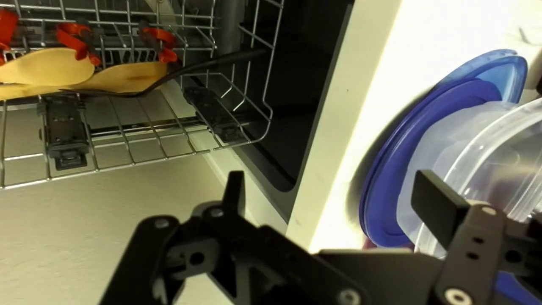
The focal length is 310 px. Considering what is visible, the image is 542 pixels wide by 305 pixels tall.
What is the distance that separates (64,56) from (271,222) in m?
0.36

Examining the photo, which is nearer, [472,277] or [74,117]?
[472,277]

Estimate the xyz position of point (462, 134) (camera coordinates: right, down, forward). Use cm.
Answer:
(14.1, -1.3, 23.1)

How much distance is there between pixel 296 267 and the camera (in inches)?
3.17

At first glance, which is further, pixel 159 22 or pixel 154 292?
pixel 159 22

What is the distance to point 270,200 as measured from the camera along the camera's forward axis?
0.45 meters

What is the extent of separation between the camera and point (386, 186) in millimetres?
270

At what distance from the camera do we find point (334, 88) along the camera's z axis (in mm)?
246

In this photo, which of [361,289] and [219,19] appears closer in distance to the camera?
[361,289]

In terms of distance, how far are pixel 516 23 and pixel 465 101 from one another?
88mm

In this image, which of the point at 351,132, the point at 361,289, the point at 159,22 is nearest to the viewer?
the point at 361,289

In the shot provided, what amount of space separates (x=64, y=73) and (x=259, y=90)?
271 millimetres

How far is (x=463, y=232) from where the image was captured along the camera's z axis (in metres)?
0.10

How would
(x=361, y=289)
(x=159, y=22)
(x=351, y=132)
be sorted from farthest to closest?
(x=159, y=22) → (x=351, y=132) → (x=361, y=289)

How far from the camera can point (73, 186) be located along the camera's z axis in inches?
20.52

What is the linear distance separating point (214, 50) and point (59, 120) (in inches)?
9.88

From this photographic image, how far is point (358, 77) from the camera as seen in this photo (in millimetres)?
226

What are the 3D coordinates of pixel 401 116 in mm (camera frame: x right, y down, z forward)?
(105, -30, 255)

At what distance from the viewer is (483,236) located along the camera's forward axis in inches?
3.72

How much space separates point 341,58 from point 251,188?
290mm

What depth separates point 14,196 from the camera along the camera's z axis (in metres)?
0.49

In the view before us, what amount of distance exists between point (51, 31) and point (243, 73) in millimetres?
266

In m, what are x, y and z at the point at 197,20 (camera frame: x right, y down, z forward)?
(-0.123, -0.217, 0.509)
